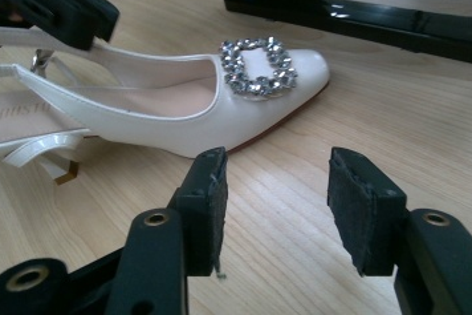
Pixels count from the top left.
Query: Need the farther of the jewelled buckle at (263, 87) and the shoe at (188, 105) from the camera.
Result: Measured from the camera, the farther of the jewelled buckle at (263, 87) and the shoe at (188, 105) is the shoe.
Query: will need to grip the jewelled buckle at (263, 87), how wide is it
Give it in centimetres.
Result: A grasp on the jewelled buckle at (263, 87) requires a jaw opening of about 3.8 cm.
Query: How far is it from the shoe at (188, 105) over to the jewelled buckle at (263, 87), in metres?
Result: From the shoe at (188, 105) to the jewelled buckle at (263, 87) it is 0.068 m.
